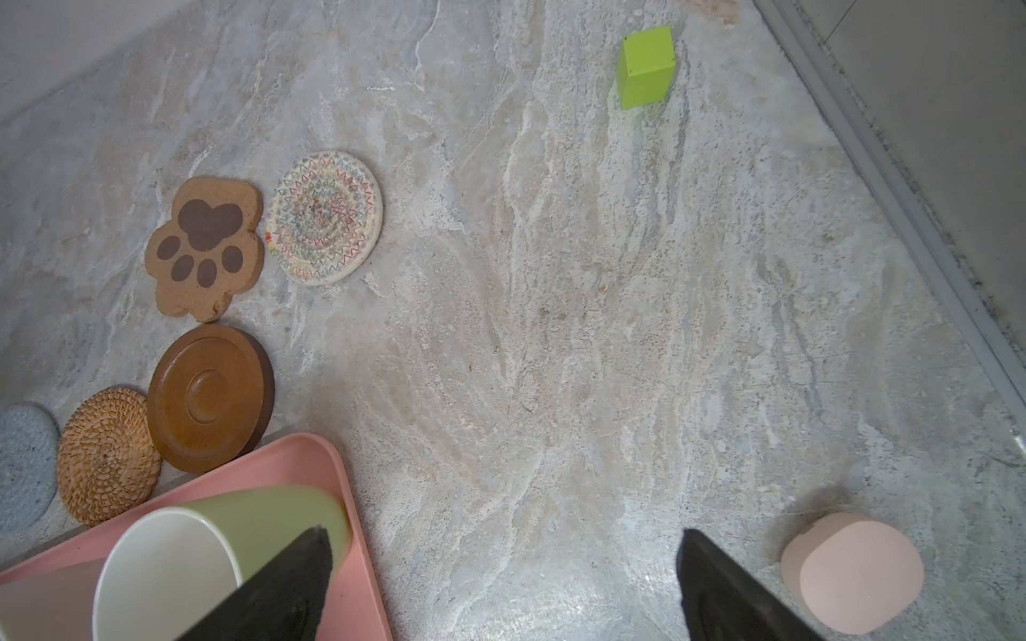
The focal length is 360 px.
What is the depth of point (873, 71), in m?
0.269
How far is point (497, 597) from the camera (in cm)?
23.9
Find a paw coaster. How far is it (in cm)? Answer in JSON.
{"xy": [204, 250], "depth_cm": 31.7}
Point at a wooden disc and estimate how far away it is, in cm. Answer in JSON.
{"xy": [211, 385], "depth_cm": 29.8}
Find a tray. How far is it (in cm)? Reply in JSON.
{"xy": [301, 457], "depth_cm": 27.5}
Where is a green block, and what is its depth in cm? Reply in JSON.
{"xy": [646, 65], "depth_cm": 24.0}
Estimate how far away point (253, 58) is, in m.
0.346
